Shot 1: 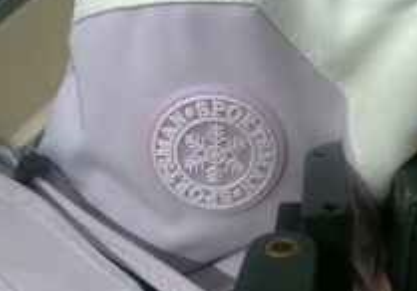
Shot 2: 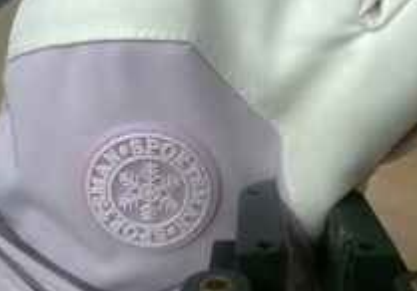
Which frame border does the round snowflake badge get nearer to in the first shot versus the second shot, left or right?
right
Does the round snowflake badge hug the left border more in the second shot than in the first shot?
yes
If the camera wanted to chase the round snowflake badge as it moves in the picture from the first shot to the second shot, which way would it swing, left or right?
left
